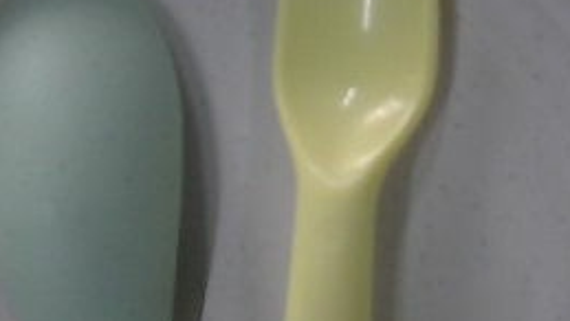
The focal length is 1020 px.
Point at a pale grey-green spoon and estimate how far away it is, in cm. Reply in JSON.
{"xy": [71, 179], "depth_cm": 15.4}
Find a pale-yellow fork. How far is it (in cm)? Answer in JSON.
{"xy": [337, 201], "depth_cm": 15.6}
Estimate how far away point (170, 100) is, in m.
0.159
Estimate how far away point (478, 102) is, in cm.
15.8
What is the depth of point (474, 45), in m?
0.156
